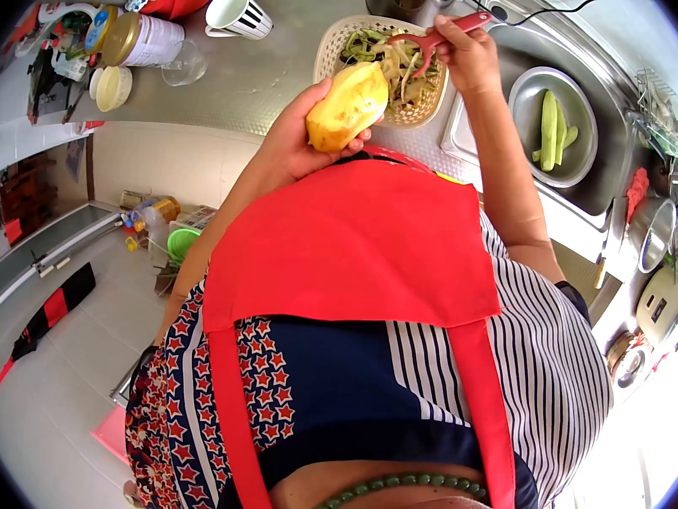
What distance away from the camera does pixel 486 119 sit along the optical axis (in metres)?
0.243

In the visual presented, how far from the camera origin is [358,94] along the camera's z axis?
22.0 cm

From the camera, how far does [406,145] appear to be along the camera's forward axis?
1.483 feet

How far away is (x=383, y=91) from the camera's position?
22.8cm

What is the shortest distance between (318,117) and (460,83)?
18.1cm

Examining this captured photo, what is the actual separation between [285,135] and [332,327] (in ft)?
0.673

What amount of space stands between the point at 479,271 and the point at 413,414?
9.2 centimetres

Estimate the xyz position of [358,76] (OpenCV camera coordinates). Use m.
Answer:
(0.018, -0.175, 0.213)

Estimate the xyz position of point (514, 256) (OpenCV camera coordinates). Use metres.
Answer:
(0.208, 0.003, 0.259)

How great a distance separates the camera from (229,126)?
0.482 metres

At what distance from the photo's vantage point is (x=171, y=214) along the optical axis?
1.459 m

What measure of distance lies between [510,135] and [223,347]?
0.354 metres

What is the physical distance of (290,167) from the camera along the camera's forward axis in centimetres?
26.8

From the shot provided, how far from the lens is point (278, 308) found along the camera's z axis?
144mm

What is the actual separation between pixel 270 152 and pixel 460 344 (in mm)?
248

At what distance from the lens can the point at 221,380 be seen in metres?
0.131

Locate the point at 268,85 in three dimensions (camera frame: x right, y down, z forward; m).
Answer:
(-0.143, -0.337, 0.430)

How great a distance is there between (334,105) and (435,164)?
302 millimetres
